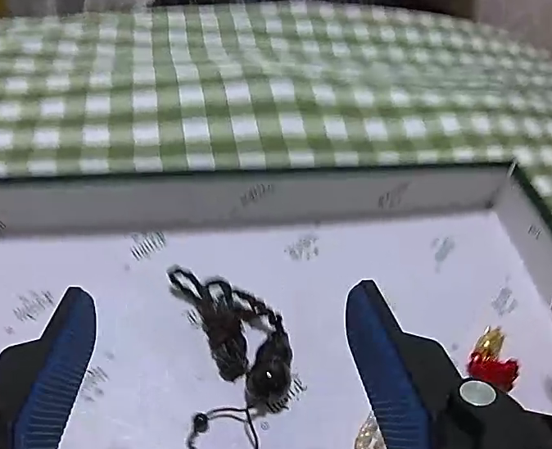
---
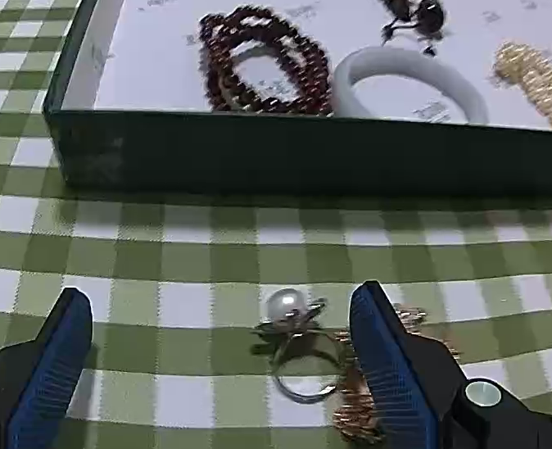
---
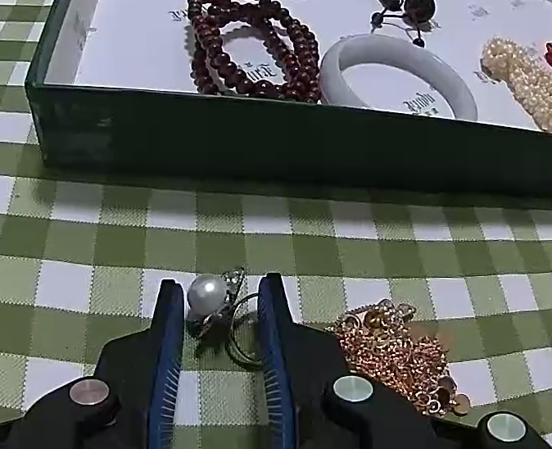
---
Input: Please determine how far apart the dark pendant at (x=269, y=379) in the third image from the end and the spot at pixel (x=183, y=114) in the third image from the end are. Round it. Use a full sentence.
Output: The distance separating the dark pendant at (x=269, y=379) in the third image from the end and the spot at pixel (x=183, y=114) in the third image from the end is roughly 17cm.
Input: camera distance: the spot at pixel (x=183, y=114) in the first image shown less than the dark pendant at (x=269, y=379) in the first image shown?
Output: no
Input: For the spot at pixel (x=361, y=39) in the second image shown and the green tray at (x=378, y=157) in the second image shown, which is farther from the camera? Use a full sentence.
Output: Looking at the spot at pixel (x=361, y=39) in the second image shown and the green tray at (x=378, y=157) in the second image shown, the one further back is the spot at pixel (x=361, y=39) in the second image shown.
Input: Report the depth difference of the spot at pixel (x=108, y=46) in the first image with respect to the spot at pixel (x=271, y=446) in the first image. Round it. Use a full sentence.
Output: With the spot at pixel (x=271, y=446) in the first image set to zero depth, the spot at pixel (x=108, y=46) in the first image sits at 17cm.
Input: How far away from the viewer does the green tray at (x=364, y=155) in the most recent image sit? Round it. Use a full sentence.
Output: Seen from the camera, the green tray at (x=364, y=155) in the most recent image lies at a depth of 15cm.
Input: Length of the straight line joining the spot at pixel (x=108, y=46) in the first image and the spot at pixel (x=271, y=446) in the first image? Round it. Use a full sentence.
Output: The straight-line distance between the spot at pixel (x=108, y=46) in the first image and the spot at pixel (x=271, y=446) in the first image is 31cm.
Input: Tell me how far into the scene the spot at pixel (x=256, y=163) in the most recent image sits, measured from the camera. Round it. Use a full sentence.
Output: The spot at pixel (x=256, y=163) in the most recent image has a depth from the camera of 15cm.
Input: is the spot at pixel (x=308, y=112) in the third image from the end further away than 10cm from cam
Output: yes
